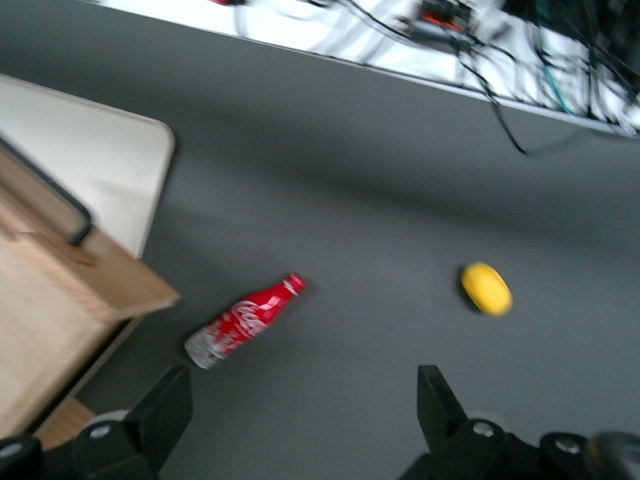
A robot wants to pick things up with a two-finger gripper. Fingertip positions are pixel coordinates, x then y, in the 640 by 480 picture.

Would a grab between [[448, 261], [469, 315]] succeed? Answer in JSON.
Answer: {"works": false, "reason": "slips"}

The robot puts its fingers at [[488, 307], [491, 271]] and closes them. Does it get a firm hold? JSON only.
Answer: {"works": false, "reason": "too_narrow"}

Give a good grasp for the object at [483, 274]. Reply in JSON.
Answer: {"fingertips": [[461, 300], [502, 273]]}

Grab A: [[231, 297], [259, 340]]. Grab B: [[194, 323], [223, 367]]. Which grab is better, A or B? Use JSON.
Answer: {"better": "A", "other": "off_balance"}

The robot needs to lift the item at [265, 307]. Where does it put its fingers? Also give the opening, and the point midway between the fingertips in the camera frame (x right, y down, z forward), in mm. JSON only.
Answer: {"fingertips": [[235, 296], [263, 336]], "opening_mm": 72, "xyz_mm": [-112, 114, 577]}

